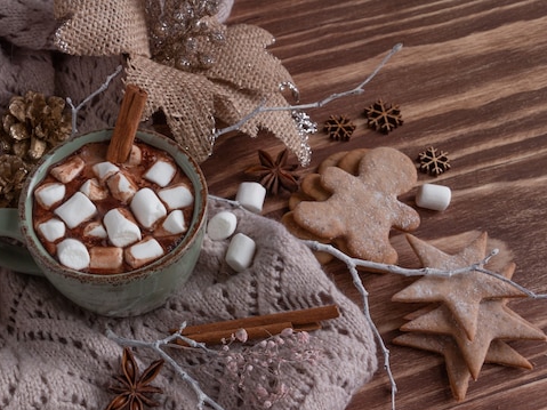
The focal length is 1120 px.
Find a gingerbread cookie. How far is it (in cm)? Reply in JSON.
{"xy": [457, 358], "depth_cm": 59.9}
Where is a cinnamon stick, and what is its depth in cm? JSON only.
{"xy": [266, 320], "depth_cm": 59.5}
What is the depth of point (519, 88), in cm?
69.4
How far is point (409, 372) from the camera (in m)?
0.604
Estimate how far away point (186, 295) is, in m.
0.620
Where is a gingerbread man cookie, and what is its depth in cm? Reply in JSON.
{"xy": [363, 206], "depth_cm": 63.7}
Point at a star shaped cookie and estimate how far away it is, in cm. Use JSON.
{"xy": [485, 328], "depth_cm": 59.8}
